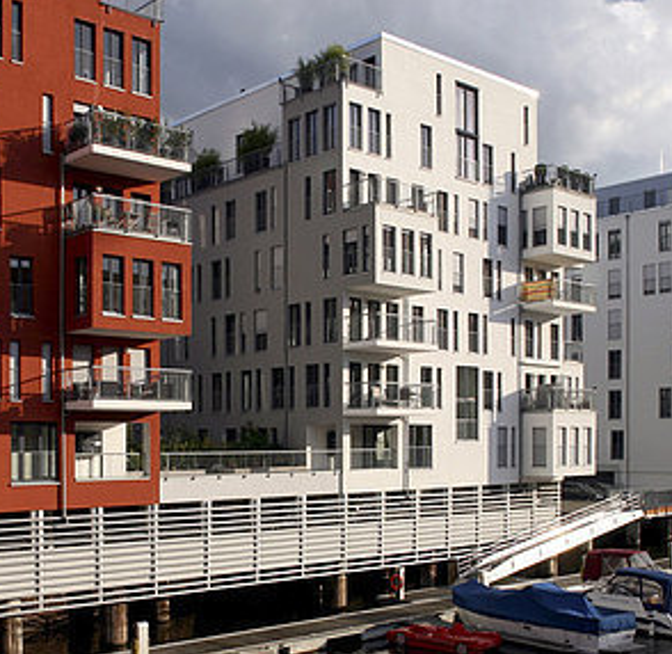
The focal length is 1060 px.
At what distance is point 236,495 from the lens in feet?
140

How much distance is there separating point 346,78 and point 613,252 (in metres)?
32.1

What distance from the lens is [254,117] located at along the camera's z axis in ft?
187

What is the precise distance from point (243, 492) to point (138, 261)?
1115 cm

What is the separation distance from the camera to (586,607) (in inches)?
1552

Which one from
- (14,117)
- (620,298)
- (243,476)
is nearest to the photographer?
(14,117)

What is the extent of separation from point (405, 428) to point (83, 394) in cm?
1853

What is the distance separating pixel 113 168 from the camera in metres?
37.4

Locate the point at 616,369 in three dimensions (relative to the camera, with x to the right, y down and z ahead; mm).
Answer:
(19001, 2866, 73852)

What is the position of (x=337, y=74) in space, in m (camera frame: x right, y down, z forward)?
(0.03, -11.82, 49.72)

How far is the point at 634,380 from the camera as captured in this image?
72536mm

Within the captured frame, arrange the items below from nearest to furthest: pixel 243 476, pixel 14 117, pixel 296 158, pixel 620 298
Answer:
pixel 14 117 → pixel 243 476 → pixel 296 158 → pixel 620 298

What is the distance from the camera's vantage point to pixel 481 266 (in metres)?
55.0

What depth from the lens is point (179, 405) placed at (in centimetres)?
3842

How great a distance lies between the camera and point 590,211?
58969 mm

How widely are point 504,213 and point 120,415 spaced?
2651 centimetres

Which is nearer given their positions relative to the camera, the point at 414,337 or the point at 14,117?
the point at 14,117

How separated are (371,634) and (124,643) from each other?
894 cm

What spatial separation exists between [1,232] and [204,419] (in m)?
23.2

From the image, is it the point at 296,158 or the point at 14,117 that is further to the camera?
the point at 296,158

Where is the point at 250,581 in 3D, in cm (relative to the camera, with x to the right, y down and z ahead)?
(-329, 972, 4052)

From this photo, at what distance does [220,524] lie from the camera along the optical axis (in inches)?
1557

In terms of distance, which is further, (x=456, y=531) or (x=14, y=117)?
(x=456, y=531)
